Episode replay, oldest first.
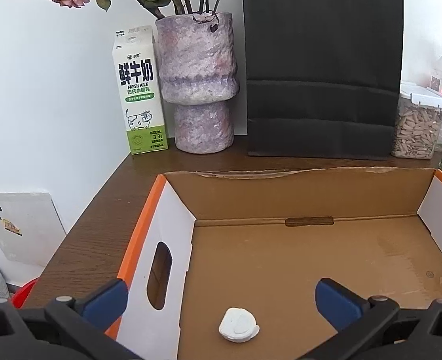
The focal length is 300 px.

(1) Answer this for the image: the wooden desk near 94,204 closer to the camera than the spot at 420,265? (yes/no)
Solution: no
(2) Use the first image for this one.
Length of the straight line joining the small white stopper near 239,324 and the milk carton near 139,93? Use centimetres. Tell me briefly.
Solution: They're about 41.7 cm apart.
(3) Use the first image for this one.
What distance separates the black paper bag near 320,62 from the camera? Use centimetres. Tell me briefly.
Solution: 41.7 cm, roughly.
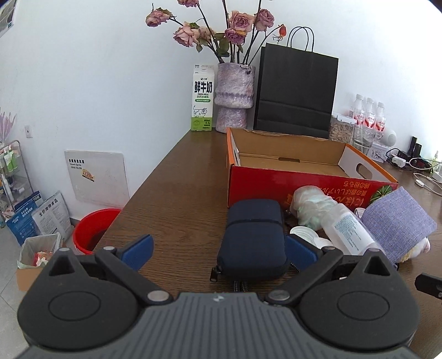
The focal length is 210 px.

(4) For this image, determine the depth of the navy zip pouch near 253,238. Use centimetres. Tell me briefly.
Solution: It's 20.7 cm away.
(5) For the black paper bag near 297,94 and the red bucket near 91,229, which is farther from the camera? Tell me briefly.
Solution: The red bucket is the more distant one.
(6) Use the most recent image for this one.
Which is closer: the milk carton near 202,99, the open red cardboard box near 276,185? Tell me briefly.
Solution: Looks like the open red cardboard box.
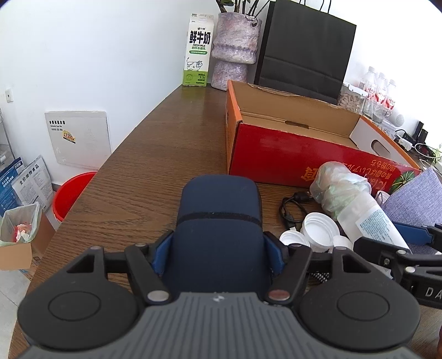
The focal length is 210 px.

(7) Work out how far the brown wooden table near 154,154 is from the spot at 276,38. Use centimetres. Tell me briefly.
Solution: Close to 47.9 cm.
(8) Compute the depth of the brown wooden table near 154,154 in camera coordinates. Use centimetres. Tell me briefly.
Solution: 26.2 cm or so.
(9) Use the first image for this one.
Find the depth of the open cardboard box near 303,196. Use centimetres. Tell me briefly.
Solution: It's about 32.4 cm away.
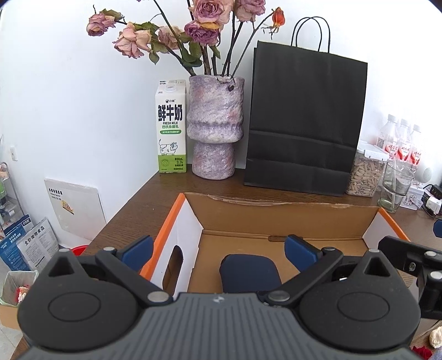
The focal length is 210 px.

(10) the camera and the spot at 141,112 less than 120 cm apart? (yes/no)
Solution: yes
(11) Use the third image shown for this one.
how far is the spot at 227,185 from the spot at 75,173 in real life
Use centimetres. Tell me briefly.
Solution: Estimated: 117.0 cm.
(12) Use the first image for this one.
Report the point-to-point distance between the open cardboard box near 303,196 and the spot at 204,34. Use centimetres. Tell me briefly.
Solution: Close to 28.0 cm.
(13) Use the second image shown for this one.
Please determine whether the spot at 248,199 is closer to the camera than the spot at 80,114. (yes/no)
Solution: yes
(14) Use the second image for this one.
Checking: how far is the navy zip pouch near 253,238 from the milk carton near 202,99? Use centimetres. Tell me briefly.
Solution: 56.7 cm or so.
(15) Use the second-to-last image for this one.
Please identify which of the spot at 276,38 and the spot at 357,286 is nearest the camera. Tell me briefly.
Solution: The spot at 357,286 is nearer.
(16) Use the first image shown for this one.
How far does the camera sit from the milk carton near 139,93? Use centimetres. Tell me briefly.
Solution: 49.3 cm or so.
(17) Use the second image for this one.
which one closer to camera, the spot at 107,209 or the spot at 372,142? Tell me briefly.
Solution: It's the spot at 372,142.
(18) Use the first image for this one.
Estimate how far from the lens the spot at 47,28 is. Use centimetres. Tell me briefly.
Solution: It's 52.6 cm away.
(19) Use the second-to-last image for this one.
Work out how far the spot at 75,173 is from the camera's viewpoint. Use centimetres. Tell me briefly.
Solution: 97.0 cm from the camera.
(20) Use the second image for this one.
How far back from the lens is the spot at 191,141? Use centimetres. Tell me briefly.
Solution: Maybe 59.8 cm.
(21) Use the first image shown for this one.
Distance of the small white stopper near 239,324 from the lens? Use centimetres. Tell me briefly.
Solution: Estimated at 21.3 cm.
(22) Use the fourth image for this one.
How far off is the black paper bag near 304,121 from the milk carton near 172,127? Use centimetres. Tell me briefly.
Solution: The distance is about 30.5 cm.
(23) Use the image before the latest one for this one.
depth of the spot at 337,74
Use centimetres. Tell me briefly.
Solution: I'd say 47.6 cm.
